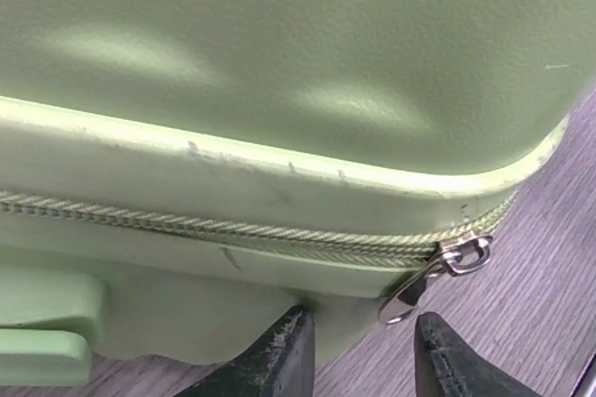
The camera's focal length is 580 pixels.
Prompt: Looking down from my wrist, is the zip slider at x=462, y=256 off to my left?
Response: no

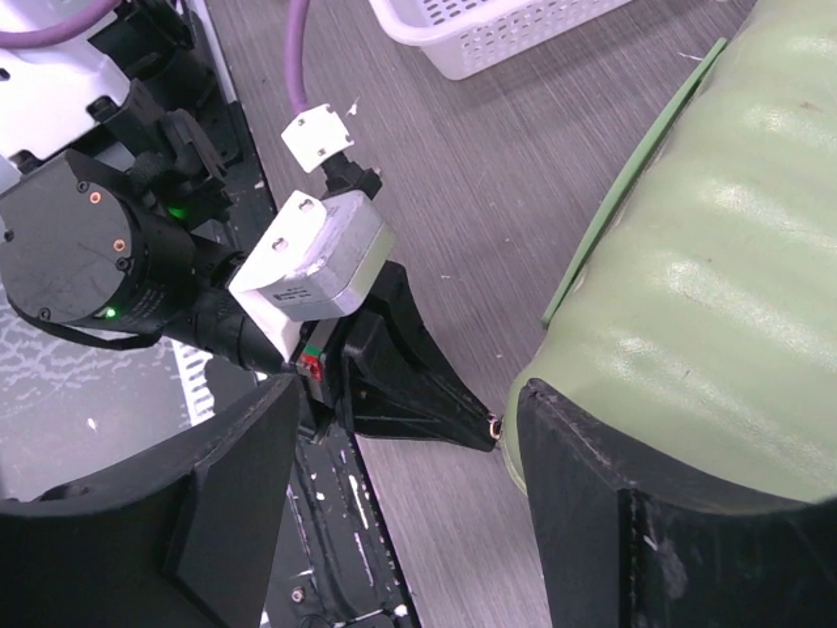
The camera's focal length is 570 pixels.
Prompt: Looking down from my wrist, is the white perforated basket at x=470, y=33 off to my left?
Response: no

